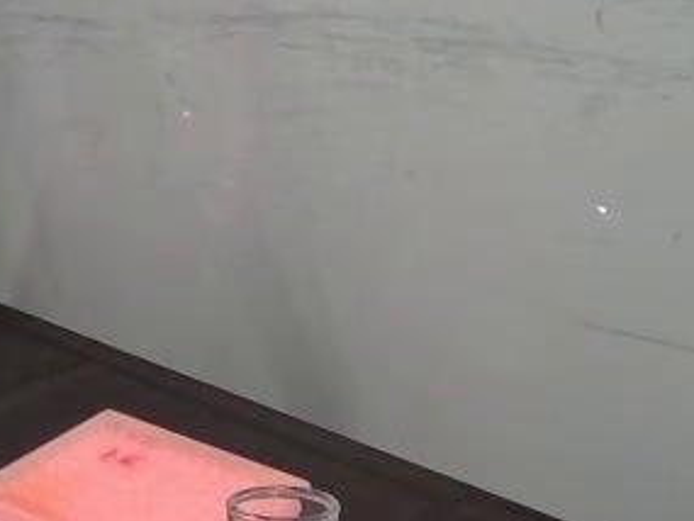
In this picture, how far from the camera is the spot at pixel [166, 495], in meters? 0.372 m
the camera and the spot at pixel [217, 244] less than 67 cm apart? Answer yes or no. no
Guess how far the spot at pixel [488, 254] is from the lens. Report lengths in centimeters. 76.6 cm
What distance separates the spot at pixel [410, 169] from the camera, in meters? 0.786 m
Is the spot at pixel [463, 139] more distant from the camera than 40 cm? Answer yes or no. yes
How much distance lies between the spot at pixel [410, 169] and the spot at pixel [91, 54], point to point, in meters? 0.379 m
